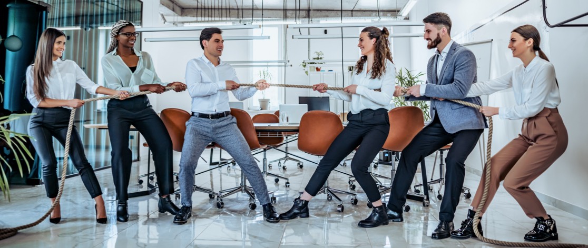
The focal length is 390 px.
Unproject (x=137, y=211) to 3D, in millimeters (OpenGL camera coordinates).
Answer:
(-1377, -775, -3471)

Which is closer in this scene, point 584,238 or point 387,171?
point 584,238

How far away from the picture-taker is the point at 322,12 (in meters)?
11.3

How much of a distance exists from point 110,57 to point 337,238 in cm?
226

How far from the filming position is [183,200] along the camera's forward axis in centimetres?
312

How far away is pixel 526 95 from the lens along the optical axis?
2.61m

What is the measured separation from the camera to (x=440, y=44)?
2.87 m

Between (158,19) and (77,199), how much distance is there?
5.22 meters

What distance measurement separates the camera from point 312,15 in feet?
37.0

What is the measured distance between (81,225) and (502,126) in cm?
473

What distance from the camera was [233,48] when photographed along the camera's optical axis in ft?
35.3

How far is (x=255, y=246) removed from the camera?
254 centimetres

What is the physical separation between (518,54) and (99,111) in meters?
5.94

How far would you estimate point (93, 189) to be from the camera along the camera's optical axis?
3.14m

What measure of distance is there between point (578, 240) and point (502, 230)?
0.45 m

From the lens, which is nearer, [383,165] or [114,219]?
[114,219]

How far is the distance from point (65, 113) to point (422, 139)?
2782 mm

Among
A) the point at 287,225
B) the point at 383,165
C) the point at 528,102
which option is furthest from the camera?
the point at 383,165

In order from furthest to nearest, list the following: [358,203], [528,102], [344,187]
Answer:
[344,187], [358,203], [528,102]

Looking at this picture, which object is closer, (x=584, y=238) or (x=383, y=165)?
(x=584, y=238)

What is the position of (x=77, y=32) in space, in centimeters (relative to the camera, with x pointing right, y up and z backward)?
(-321, 136, -583)

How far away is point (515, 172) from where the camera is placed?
2.60 metres

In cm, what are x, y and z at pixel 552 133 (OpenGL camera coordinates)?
(168, -6, -255)
